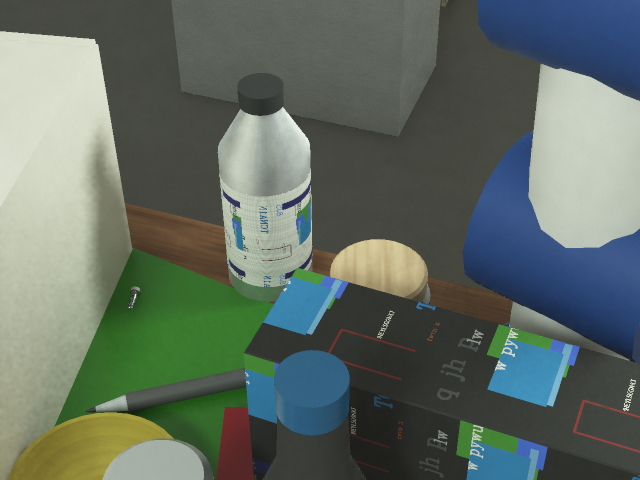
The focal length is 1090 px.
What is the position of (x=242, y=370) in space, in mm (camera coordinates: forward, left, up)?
(726, 51, -87)

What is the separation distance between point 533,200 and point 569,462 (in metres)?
0.14

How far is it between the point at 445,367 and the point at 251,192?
9.42 inches

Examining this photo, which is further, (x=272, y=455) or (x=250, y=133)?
(x=250, y=133)

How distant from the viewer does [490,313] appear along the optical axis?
0.78 meters

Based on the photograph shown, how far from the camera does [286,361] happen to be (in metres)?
0.44

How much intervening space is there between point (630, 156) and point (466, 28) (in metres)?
2.43

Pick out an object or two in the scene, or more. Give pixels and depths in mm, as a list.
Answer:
- bottle (265, 191): 723 mm

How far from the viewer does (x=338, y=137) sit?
2522 millimetres

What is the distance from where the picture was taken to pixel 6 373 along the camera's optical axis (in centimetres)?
62.3

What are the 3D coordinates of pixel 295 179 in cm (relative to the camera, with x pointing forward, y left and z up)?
(72.7, 1.6, 4.0)

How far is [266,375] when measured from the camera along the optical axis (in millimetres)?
545

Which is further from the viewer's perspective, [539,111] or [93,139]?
[93,139]

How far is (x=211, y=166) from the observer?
2445 mm

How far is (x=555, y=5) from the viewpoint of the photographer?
18.27 inches

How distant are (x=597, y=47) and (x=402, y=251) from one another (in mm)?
230

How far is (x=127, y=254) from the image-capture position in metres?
0.82

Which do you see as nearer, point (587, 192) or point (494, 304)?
point (587, 192)
